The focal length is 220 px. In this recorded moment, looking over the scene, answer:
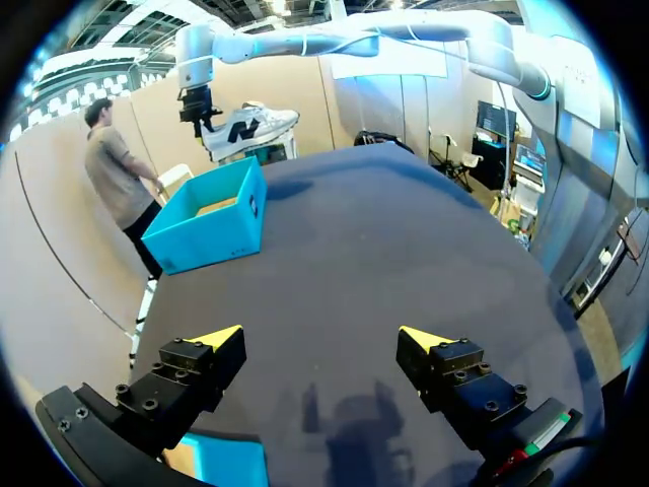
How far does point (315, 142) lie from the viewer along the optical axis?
221.6 cm

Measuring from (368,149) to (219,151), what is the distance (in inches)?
27.58

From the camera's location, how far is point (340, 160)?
87.1 centimetres

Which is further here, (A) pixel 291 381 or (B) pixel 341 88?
(B) pixel 341 88

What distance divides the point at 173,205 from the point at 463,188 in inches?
103.77

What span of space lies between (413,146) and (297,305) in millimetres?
2351

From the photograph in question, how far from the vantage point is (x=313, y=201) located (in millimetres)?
637

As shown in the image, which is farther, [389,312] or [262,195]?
[262,195]

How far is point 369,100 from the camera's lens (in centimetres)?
178.1

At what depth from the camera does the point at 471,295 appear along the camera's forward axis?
0.32 meters

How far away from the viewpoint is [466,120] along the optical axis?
5.744 ft

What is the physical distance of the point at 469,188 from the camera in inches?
79.25

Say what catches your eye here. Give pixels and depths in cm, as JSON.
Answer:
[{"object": "shoe", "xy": [248, 125], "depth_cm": 49.2}]

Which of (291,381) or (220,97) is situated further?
(220,97)

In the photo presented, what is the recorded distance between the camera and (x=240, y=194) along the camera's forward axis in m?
0.44

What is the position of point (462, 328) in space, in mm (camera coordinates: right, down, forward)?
(231, 130, 281)

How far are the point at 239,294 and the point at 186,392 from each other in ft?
1.28

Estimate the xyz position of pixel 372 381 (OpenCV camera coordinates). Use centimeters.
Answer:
(7.1, 18.7, 25.5)
